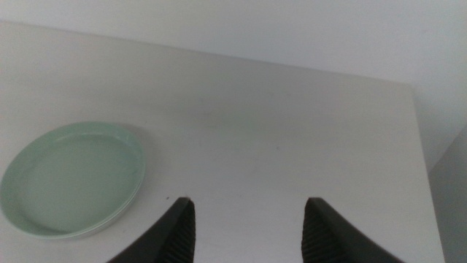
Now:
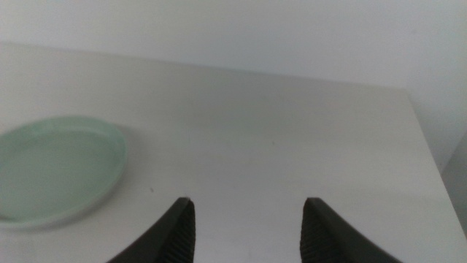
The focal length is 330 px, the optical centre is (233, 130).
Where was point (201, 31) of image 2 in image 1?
[211, 27]
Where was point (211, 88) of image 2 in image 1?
[221, 84]
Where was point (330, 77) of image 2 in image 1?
[338, 73]
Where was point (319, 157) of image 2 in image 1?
[321, 164]
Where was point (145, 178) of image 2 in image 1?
[161, 184]
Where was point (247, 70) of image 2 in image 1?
[257, 64]
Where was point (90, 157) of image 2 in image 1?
[111, 164]
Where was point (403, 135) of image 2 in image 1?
[403, 140]
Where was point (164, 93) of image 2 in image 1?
[176, 91]
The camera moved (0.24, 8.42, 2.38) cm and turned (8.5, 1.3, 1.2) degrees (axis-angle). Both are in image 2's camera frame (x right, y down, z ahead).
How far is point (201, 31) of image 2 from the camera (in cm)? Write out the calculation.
In image 1: (211, 27)
Lens distortion: small
Corrected for the turn = (211, 27) rotated by (-8.5, -1.3, -1.2) degrees = (203, 79)
Disparity in y = 79 - 31 = 48 px
Pixels from centre = 79 - 130 = -51 px
Depth = (focal length · move down - pixels from centre · move ahead) / disparity = (330 · 8.42 - (-51) · 2.38) / 48 = (2778.6 - (-121.38)) / 48 = 2899.98 / 48 = 60.4 cm
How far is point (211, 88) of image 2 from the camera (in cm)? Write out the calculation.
In image 1: (221, 84)
Lens distortion: small
Corrected for the turn = (221, 84) rotated by (-8.5, -1.3, -1.2) degrees = (213, 134)
Disparity in y = 134 - 88 = 46 px
Pixels from centre = 134 - 130 = 4 px
Depth = (focal length · move down - pixels from centre · move ahead) / disparity = (330 · 8.42 - 4 · 2.38) / 46 = (2778.6 - 9.52) / 46 = 2769.08 / 46 = 60.2 cm
